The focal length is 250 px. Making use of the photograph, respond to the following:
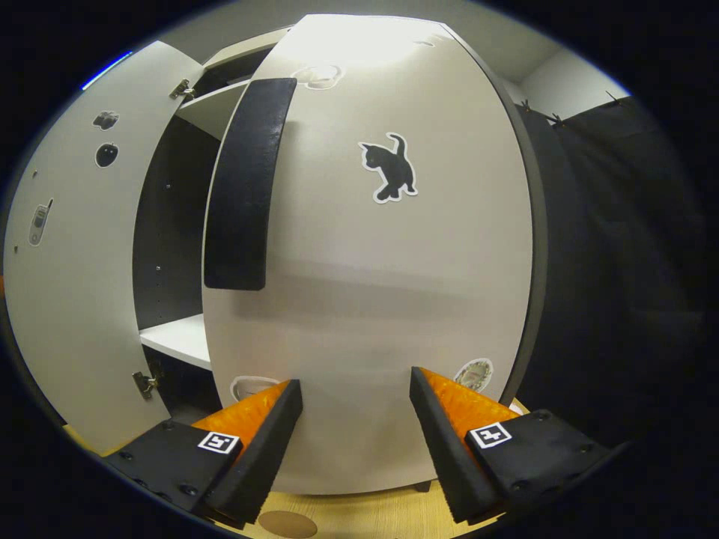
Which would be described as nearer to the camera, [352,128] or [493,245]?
[352,128]

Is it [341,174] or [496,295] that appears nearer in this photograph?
[341,174]

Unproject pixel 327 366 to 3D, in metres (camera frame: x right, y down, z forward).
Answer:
(-0.022, 0.077, 0.153)

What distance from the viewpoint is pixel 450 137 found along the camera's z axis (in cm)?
15.7

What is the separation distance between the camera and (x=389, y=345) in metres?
0.159

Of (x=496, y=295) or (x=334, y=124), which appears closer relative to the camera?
(x=334, y=124)

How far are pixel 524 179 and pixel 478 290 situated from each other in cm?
13.6

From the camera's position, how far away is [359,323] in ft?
0.506

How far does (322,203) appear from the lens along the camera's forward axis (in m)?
0.145

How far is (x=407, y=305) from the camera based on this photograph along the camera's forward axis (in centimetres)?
15.9

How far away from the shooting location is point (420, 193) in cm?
15.5

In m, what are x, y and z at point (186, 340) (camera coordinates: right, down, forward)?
(-0.264, 0.122, 0.282)

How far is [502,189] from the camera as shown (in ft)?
0.557

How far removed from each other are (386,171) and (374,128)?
0.041 metres

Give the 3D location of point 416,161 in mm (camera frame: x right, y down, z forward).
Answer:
(42, -89, 153)

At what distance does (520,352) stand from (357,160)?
24.1 centimetres

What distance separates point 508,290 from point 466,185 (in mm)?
104

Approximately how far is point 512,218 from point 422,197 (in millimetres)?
92

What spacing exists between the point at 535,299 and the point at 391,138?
0.656 feet

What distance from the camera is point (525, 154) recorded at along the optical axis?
17.1cm

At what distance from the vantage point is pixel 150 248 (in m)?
0.295
